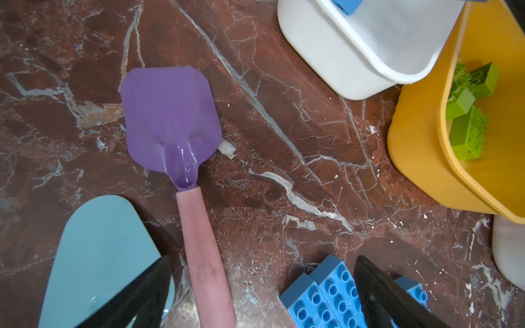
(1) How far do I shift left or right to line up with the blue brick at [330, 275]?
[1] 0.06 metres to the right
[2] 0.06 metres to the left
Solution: [1] 0.06 metres to the right
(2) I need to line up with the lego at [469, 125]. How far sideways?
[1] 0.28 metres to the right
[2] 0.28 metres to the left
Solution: [1] 0.28 metres to the right
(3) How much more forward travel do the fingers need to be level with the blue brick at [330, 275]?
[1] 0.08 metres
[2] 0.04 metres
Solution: [2] 0.04 metres
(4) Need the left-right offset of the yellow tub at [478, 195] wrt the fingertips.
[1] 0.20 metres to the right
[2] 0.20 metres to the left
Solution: [1] 0.20 metres to the right
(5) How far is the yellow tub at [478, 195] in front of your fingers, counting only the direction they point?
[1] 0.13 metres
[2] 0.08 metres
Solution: [2] 0.08 metres
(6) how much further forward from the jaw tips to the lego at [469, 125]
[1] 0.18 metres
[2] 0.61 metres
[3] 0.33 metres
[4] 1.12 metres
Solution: [1] 0.18 metres
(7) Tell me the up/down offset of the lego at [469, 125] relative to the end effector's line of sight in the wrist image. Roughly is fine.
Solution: 0.02 metres up
